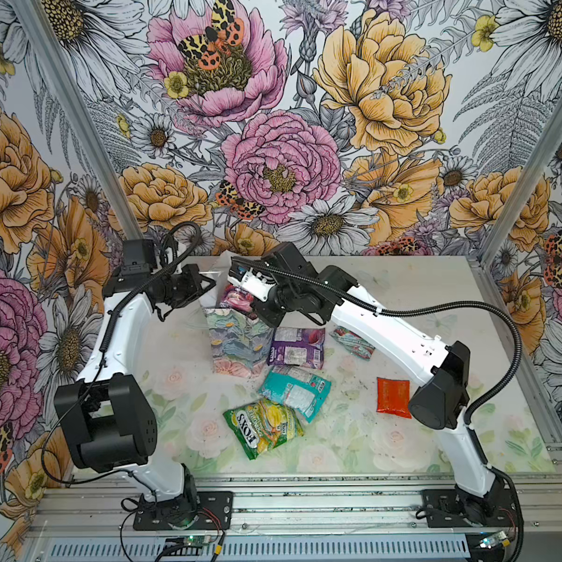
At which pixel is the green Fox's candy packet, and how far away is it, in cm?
(265, 425), 84.1 cm
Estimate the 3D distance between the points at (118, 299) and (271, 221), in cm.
66.2
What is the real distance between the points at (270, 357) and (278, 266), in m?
0.412
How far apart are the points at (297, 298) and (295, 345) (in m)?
0.397
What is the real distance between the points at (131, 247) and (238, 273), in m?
0.204
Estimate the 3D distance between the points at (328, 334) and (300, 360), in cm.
12.1
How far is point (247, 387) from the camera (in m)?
0.938
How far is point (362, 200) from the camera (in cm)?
109.7
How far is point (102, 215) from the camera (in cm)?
101.3
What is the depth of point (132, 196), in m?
1.076
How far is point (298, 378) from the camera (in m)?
0.922
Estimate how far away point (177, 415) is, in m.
0.890
